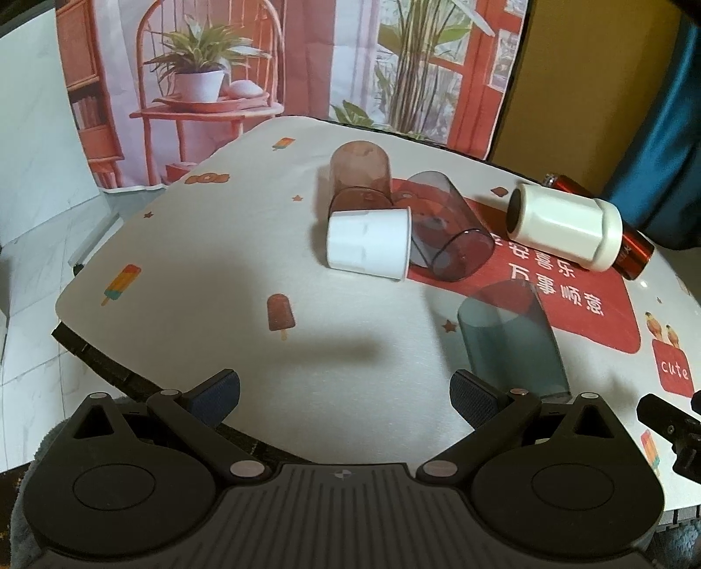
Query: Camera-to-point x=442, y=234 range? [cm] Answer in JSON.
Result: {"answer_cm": 26.3}
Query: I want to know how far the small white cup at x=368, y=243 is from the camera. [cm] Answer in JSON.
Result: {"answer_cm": 25.5}
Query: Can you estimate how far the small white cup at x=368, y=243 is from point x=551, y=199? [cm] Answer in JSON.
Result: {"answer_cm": 22.3}
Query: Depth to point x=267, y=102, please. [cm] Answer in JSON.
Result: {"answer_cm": 66.3}
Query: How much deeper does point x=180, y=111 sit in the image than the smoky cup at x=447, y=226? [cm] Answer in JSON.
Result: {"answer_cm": 41.6}
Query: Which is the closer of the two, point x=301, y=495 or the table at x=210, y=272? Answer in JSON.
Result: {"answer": "point x=301, y=495"}
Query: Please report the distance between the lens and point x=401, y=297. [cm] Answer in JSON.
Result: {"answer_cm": 28.0}
